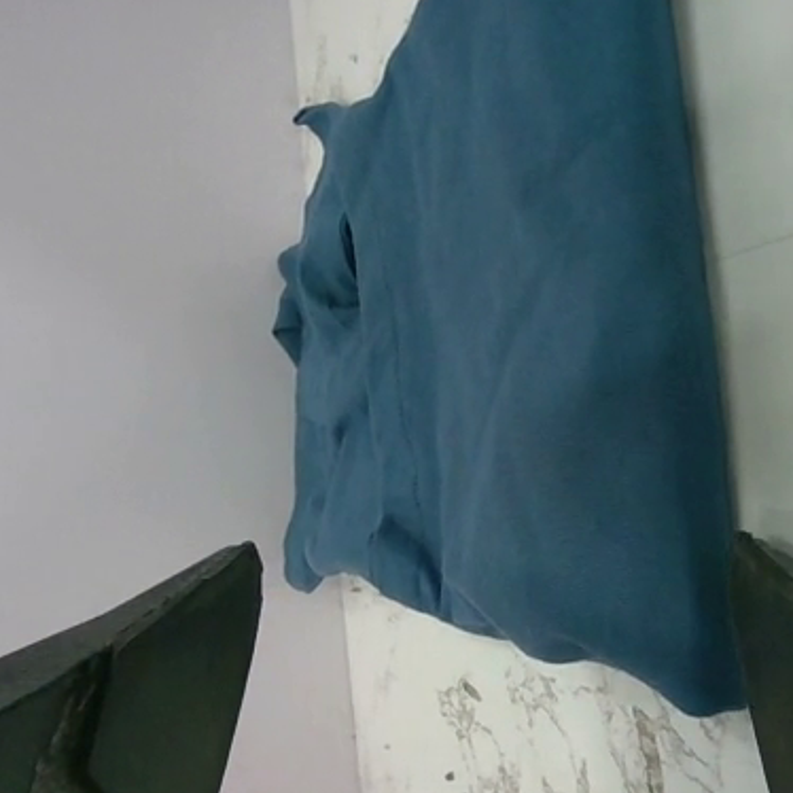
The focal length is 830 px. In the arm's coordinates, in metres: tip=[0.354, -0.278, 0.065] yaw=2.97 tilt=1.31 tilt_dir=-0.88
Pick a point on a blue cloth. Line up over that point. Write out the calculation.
Blue cloth: at (495, 325)
Spot straight below the gripper: (650, 535)
Offset right in the image ≈ -0.062 m
Offset up in the image ≈ 0.037 m
Image right, in the arm's axes = (cos(yaw), sin(yaw)) = (cos(2.97), sin(2.97)) = (-0.985, 0.171)
Image up, in the arm's axes = (-sin(yaw), cos(yaw)) = (-0.171, -0.985)
Move = offset right · image right + offset up · image up = -0.062 · (-0.985, 0.171) + 0.037 · (-0.171, -0.985) = (0.055, -0.047) m
Target = tip + move = (0.354, -0.278) + (0.055, -0.047) = (0.409, -0.325) m
Distance to move = √(0.055² + (-0.047)²) = 0.072 m
Lined up to begin with (within 0.02 m)? 0.072 ≥ 0.02, so no
